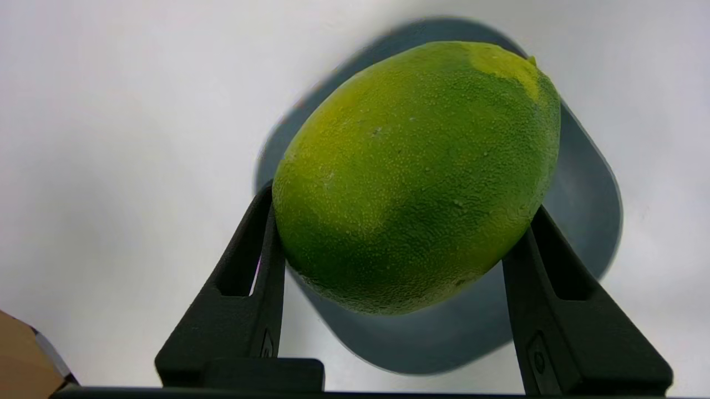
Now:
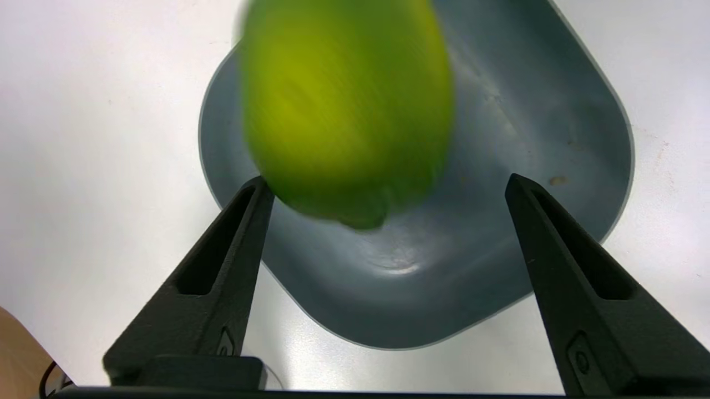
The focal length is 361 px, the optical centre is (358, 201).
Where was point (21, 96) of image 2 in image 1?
[91, 135]
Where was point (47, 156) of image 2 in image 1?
[106, 188]
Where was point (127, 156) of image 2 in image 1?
[180, 191]
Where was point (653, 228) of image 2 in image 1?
[645, 271]
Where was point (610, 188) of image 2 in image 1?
[607, 235]
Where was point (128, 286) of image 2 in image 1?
[165, 311]
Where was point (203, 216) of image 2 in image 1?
hidden
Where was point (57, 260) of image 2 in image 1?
[100, 283]
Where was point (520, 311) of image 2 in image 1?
hidden
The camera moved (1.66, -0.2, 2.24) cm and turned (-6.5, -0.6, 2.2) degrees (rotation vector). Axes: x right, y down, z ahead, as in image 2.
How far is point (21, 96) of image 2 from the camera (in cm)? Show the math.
Match in image 1: (91, 135)
Lens distortion: small
Corrected for the turn = (91, 135) rotated by (6.5, 0.6, -2.2) degrees = (87, 103)
Shift in x = 87 - 21 = 66 px
Pixels from centre = 87 - 358 = -271 px
Depth = (focal length * move right - pixels from centre * move ahead) / shift = (361 * 1.66 - (-271) * 2.24) / 66 = (599.26 - (-607.04)) / 66 = 1206.3 / 66 = 18.3 cm
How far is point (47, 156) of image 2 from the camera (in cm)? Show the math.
Match in image 1: (106, 188)
Lens distortion: small
Corrected for the turn = (106, 188) rotated by (6.5, 0.6, -2.2) degrees = (108, 157)
Shift in x = 108 - 47 = 61 px
Pixels from centre = 108 - 358 = -250 px
Depth = (focal length * move right - pixels from centre * move ahead) / shift = (361 * 1.66 - (-250) * 2.24) / 61 = (599.26 - (-560)) / 61 = 1159.26 / 61 = 19.0 cm
